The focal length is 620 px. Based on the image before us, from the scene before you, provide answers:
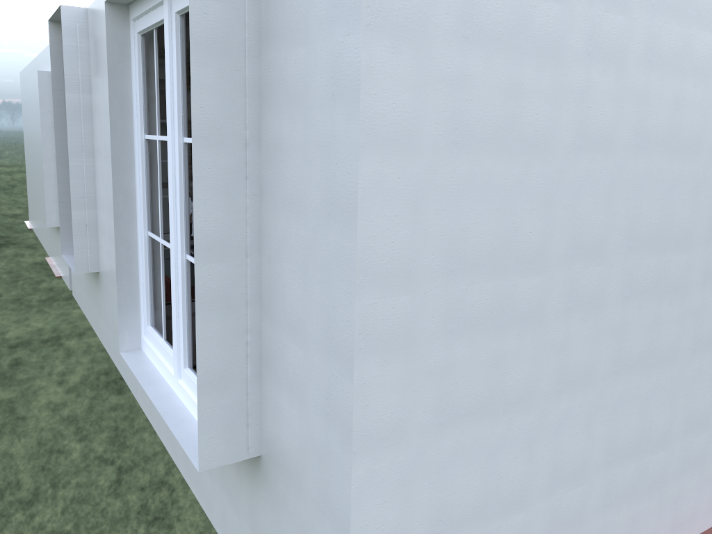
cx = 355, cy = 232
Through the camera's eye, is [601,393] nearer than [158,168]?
Yes

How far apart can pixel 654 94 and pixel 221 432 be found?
85.0 inches

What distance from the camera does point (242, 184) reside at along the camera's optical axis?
231cm

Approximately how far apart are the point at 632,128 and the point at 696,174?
0.51 meters

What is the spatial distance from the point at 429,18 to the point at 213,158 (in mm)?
927

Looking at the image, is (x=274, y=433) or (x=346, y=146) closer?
(x=346, y=146)

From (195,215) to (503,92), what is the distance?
1.15m

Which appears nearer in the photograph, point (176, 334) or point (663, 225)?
point (663, 225)

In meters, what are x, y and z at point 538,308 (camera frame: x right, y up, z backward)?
(0.67, -0.28, -2.25)

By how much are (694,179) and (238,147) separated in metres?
1.94

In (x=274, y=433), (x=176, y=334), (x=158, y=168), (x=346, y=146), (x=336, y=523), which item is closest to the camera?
(x=346, y=146)

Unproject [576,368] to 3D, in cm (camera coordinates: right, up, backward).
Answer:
(87, -54, -242)

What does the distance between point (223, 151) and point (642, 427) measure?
7.11 ft

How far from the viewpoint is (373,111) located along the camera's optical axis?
175cm

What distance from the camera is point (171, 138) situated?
286 centimetres

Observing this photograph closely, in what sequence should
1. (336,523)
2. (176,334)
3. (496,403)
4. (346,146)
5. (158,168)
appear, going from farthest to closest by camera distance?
1. (158,168)
2. (176,334)
3. (496,403)
4. (336,523)
5. (346,146)

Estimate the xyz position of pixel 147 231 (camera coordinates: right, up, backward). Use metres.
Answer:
(-1.20, 0.01, -3.54)

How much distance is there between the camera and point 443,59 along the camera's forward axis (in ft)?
6.07

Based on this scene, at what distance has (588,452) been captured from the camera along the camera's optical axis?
2.55 metres

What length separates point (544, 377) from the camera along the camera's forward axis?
7.62ft

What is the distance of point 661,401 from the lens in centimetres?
279

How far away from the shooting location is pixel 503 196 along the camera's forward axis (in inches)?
81.5

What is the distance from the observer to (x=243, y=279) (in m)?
2.37
